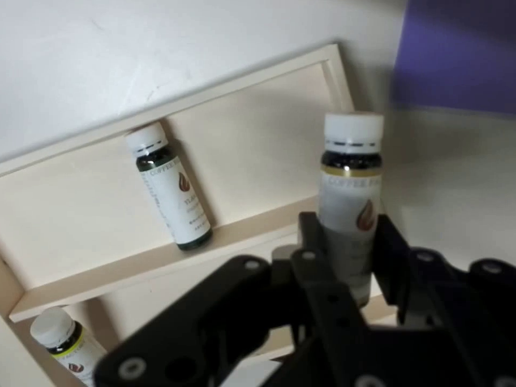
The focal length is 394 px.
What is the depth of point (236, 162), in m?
0.248
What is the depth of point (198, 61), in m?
0.227
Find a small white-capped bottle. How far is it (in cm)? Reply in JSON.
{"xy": [350, 183], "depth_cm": 15.1}
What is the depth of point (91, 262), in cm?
26.9
